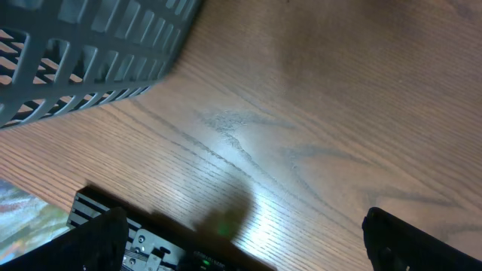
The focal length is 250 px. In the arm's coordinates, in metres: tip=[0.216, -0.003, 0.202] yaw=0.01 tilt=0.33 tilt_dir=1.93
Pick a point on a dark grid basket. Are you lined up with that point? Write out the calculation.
Dark grid basket: pixel (89, 50)
Where the gripper would land: (261, 137)
Offset right in the picture ~ -0.103 m
Offset up in the picture ~ 0.078 m
Picture right, in the arm's axes = (cos(yaw), sin(yaw)) = (cos(0.01), sin(0.01)) = (1.000, 0.010)
Picture up, in the arm's axes = (-sin(yaw), cos(yaw)) = (-0.010, 1.000)
Move = offset right * picture right + offset up * picture up = -0.103 * (1.000, 0.010) + 0.078 * (-0.010, 1.000) = (-0.104, 0.077) m
Target = tip + move = (0.216, -0.003) + (-0.104, 0.077) = (0.112, 0.074) m
Distance to move = sqrt((-0.104)**2 + 0.077**2) = 0.129 m
Lined up (within 0.02 m)? 0.129 >= 0.02, so no
